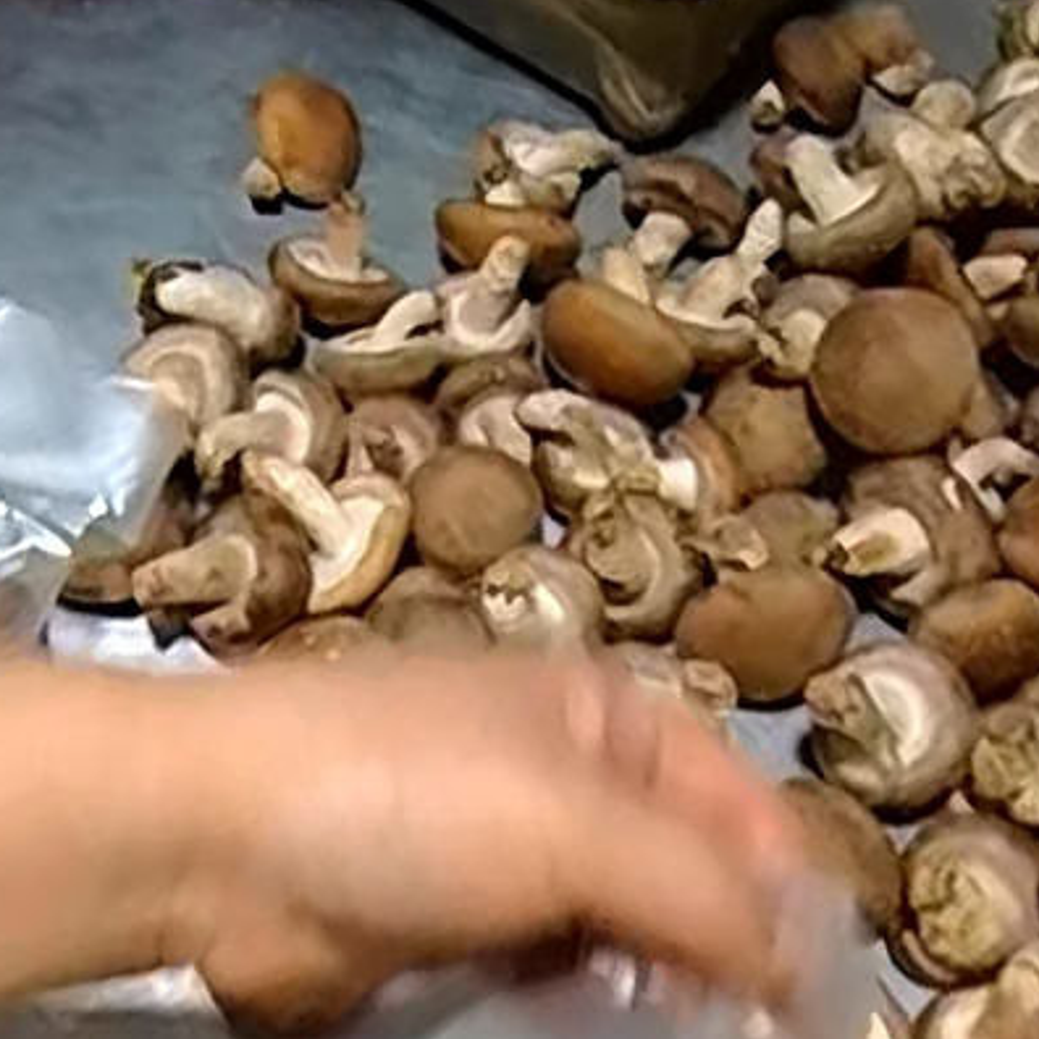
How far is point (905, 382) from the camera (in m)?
0.481
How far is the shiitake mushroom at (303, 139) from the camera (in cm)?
59.6
